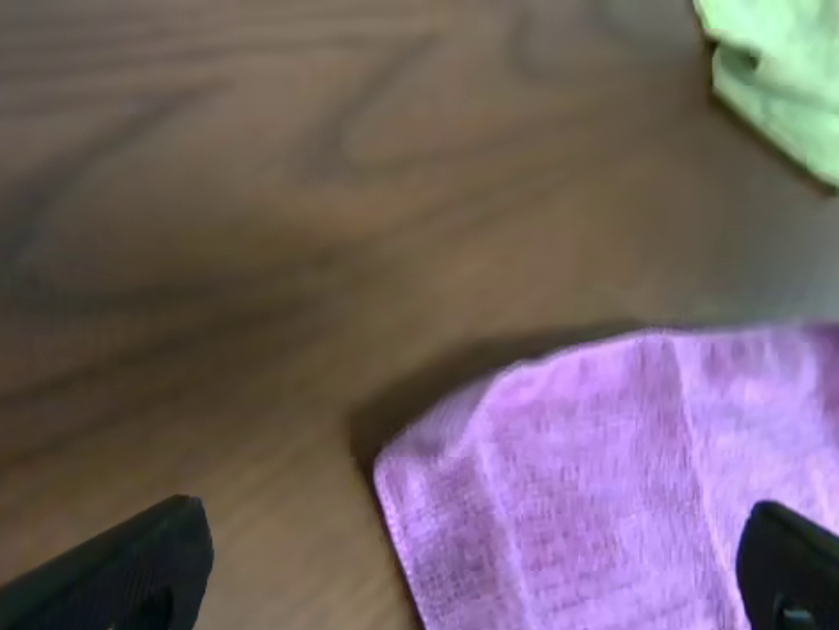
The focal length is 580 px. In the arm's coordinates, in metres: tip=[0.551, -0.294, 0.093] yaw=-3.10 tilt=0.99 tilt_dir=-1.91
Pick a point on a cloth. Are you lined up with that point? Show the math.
Cloth: pixel (573, 482)
Spot straight below the gripper: (305, 553)
Gap right in the image ≈ 0.101 m
Gap up in the image ≈ 0.030 m
Image right, in the arm's axes = (cos(yaw), sin(yaw)) = (cos(-3.10), sin(-3.10)) = (-0.999, -0.042)
Image up, in the arm's axes = (-sin(yaw), cos(yaw)) = (0.042, -0.999)
Move = gap right × image right + gap up × image up = 0.101 × (-0.999, -0.042) + 0.030 × (0.042, -0.999) = (-0.100, -0.034) m
Goal = tip + move = (0.551, -0.294) + (-0.100, -0.034) = (0.451, -0.328) m
Length of the move = √((-0.100)² + (-0.034)²) = 0.106 m
Lined up (within 0.02 m)? 0.106 ≥ 0.02, so no
